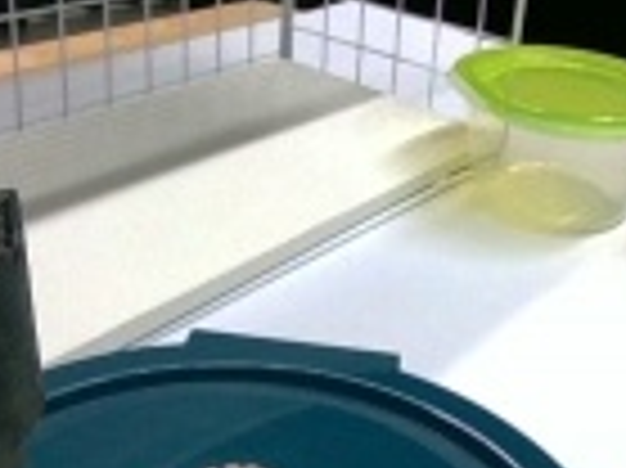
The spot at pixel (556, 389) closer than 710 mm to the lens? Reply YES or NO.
YES
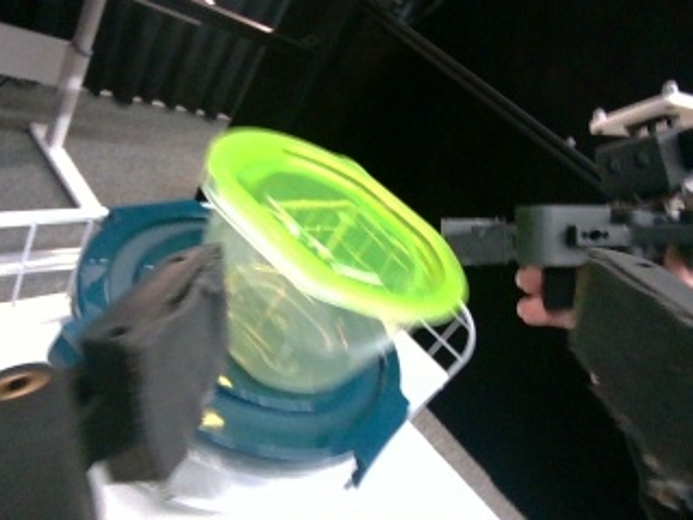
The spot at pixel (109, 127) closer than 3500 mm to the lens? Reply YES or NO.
YES
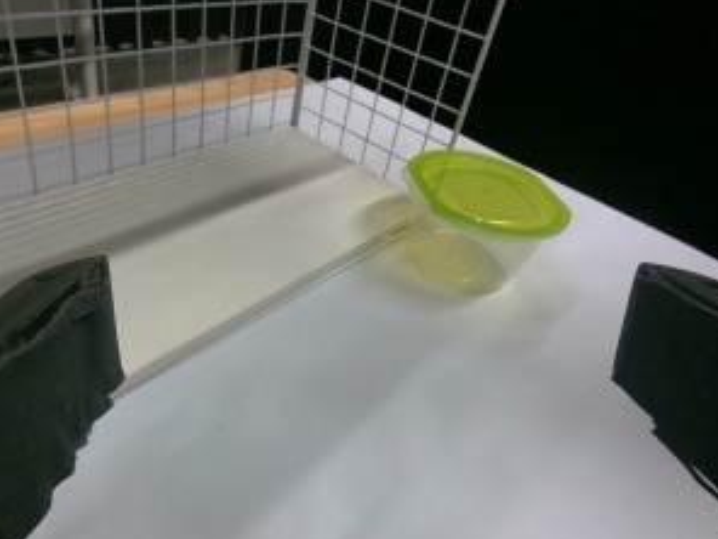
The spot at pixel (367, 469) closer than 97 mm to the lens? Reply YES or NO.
NO
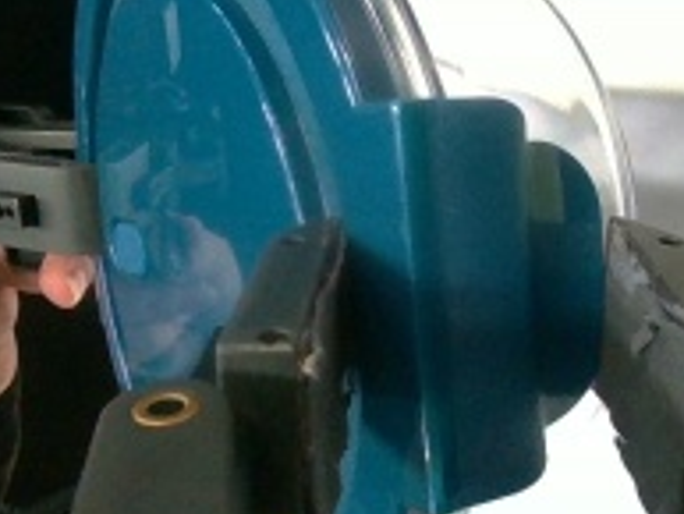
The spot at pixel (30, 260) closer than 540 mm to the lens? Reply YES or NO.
YES
